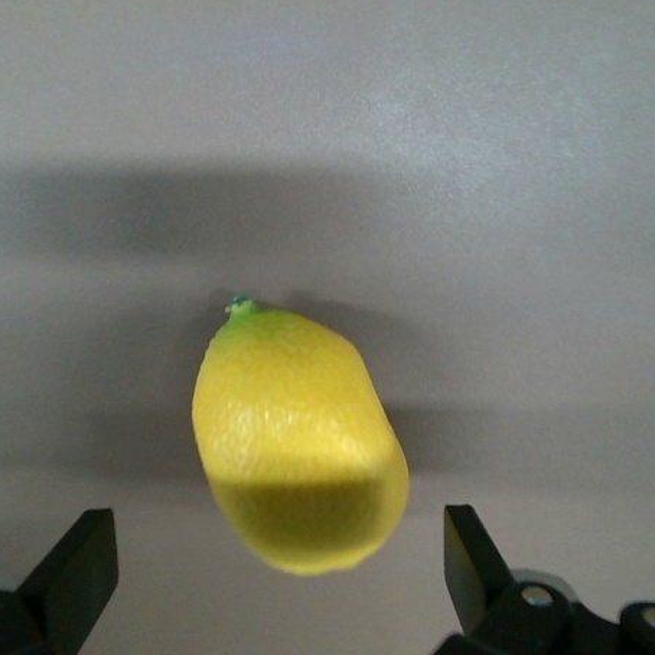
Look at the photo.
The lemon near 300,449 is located 0.9 inches from the end effector's fingertips.
